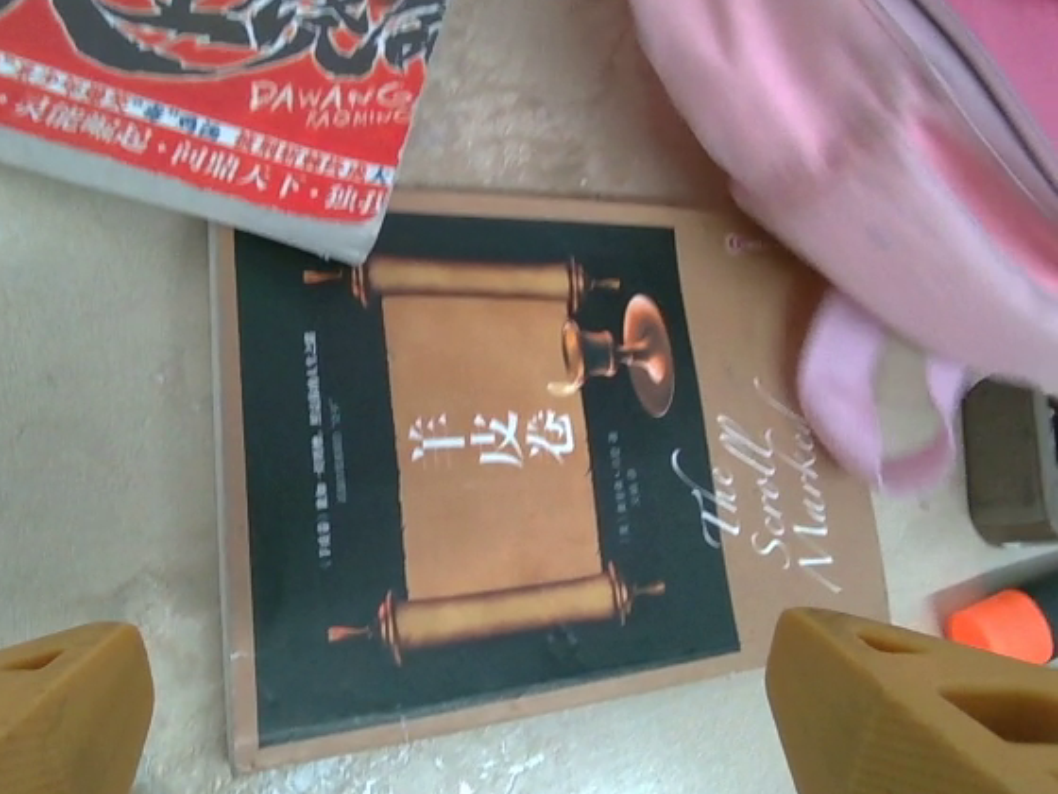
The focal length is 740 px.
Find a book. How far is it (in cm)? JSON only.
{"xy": [529, 481], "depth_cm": 20.4}
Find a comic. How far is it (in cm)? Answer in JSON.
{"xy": [170, 44], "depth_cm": 19.0}
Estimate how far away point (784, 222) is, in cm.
22.0
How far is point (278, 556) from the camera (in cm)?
17.5
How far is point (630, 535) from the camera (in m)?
0.212
